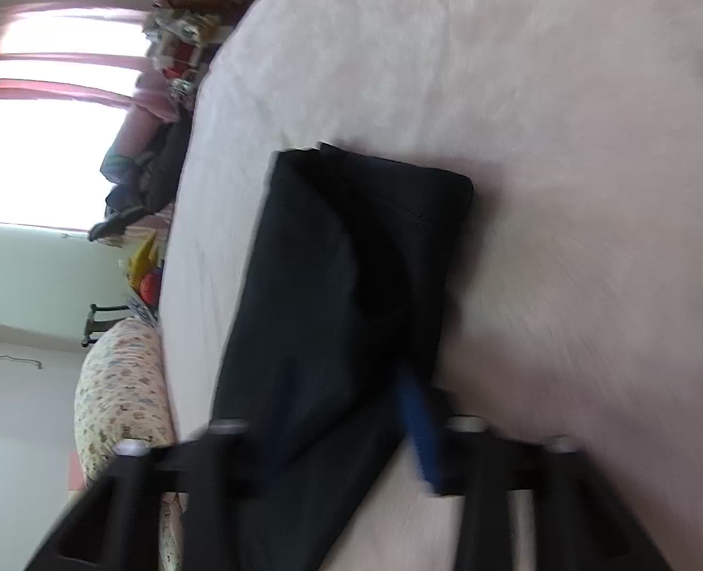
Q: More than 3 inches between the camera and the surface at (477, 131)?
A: yep
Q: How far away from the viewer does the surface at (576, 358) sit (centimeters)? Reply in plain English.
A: The surface at (576, 358) is at a depth of 8 centimeters.
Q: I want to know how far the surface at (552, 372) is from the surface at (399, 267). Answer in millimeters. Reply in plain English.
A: The surface at (552, 372) and the surface at (399, 267) sit about 71 millimeters from each other.
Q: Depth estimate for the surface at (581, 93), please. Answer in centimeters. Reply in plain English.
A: The surface at (581, 93) lies at roughly 8 centimeters from the camera.
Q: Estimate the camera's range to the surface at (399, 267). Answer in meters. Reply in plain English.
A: Measured from the camera, the surface at (399, 267) is 0.13 meters away.
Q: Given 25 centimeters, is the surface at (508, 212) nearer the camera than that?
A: yep
